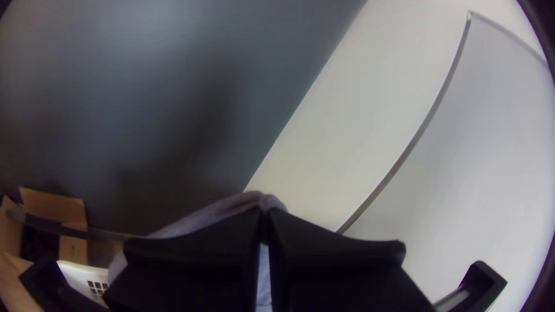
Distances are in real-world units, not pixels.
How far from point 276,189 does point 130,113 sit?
2.368 feet

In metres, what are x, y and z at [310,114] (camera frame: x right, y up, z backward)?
(0.214, 0.207, -0.887)

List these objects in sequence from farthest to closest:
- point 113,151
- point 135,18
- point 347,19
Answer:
point 347,19 → point 113,151 → point 135,18

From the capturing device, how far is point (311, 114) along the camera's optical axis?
87.6cm

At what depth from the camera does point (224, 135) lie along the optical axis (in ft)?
2.859

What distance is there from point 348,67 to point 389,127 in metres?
0.356

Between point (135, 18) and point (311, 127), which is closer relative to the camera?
point (135, 18)

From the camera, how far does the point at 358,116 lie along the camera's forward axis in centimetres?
68.2

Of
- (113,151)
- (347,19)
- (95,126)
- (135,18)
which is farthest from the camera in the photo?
(347,19)

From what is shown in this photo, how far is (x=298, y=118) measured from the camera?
94.6 centimetres

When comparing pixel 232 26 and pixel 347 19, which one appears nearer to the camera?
pixel 232 26

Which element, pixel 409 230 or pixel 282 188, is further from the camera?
pixel 282 188

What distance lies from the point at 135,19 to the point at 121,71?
187 mm

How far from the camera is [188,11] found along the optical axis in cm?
48.9

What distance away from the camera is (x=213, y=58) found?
635mm

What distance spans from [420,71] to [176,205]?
1.259 meters

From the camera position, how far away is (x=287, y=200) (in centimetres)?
87.4

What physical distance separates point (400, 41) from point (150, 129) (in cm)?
105.2

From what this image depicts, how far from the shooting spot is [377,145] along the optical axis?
595mm

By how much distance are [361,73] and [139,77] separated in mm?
846

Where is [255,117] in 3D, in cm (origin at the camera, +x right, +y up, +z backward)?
(-3.8, 19.1, -88.1)

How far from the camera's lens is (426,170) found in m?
0.438

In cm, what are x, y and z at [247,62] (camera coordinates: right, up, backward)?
(-6.1, 37.5, -70.5)
